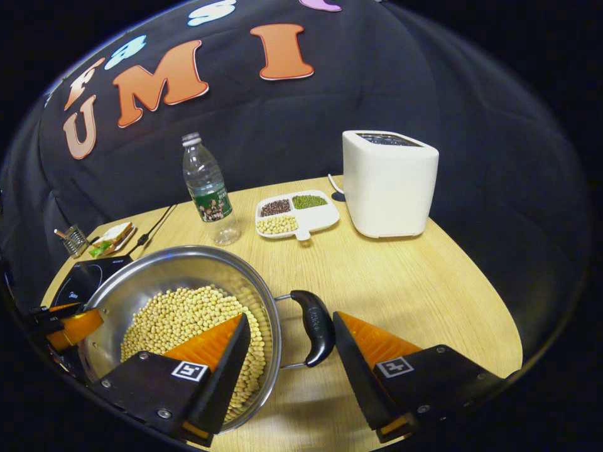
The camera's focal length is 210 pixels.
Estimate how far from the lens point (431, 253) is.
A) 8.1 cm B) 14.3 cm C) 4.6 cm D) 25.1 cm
D)
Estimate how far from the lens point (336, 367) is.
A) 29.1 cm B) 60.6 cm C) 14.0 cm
C)
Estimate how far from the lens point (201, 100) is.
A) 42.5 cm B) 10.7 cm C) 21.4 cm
A)
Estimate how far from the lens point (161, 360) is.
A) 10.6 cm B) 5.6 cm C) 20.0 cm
B)
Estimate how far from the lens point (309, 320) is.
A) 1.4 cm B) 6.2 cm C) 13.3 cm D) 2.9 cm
C)
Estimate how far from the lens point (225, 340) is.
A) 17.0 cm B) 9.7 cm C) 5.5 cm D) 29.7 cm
B)
